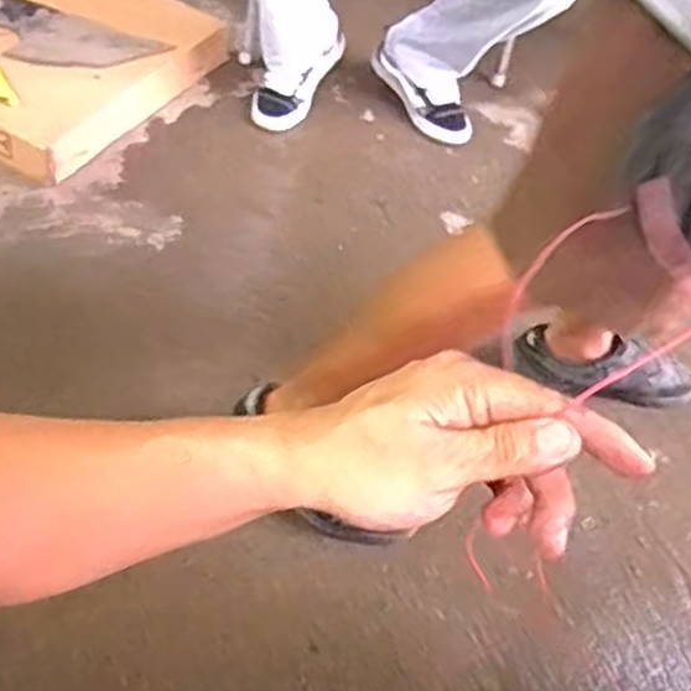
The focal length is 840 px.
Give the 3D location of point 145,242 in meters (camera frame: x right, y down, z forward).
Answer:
(-0.334, -0.172, 1.338)

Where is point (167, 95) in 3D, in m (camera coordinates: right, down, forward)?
(-0.350, -0.486, 1.568)

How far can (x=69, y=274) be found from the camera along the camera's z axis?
4.270 feet

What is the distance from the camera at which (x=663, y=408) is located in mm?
1346

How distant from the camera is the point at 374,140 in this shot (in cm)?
167.7

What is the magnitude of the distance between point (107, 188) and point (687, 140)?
1238 mm

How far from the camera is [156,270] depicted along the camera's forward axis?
132.4 cm

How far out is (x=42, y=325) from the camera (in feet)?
4.121

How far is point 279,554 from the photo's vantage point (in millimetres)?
1025

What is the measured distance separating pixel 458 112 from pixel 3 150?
2.843 ft

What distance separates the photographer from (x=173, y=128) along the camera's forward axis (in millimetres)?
1548

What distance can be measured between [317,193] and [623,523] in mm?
727

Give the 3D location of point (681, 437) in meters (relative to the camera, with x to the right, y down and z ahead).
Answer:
(0.476, 0.128, 1.335)

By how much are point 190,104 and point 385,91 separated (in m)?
0.408

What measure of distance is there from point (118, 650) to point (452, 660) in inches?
15.04

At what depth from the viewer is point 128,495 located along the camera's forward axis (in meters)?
0.398

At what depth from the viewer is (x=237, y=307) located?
1.295 m

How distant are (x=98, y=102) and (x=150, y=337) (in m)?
0.477
